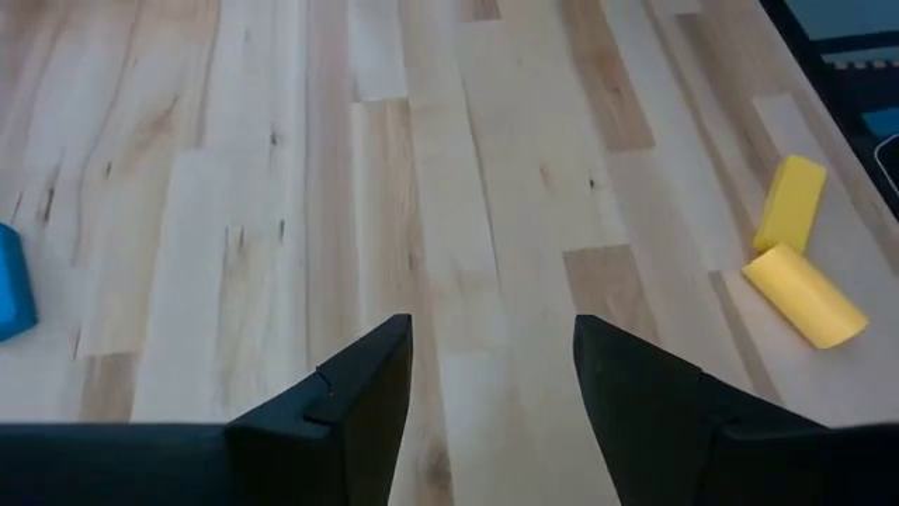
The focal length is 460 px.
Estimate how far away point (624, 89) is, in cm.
35.4
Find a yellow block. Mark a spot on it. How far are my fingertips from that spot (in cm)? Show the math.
Where the fingertips would meet: pixel (496, 337), depth ≈ 11.0 cm
Yellow block: pixel (788, 280), depth ≈ 25.8 cm
Ahead = object depth - fingertip depth = 25.8 - 11.0 = 14.8 cm
Right of the fingertips ≈ 18.2 cm
Down from the fingertips ≈ -0.6 cm
Total distance = √(ahead² + right² + down²) = √(14.8² + 18.2² + (-0.6)²) = 23.5 cm
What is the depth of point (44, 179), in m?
0.32
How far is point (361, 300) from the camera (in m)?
0.28
